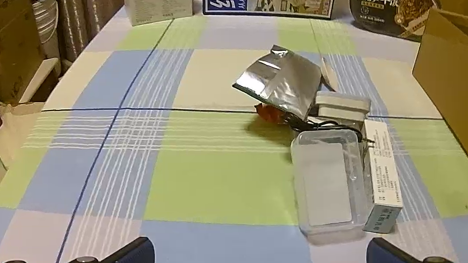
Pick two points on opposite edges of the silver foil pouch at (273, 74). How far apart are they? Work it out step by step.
Actual span ≈ 8.2 cm
Opposite edges: (250, 65), (316, 93)
Span in the image = √((316 − 250)² + (93 − 65)²) = 72 px
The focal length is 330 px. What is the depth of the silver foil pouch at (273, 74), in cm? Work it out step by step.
Depth = focal length × actual span / span in the image = 330 × 8.2 / 72 = 37.6 cm
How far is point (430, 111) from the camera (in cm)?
44.1
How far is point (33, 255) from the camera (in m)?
0.234
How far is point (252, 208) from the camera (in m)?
0.300
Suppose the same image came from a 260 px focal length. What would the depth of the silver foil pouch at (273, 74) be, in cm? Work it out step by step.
Depth = focal length × actual span / span in the image = 260 × 8.2 / 72 = 29.6 cm
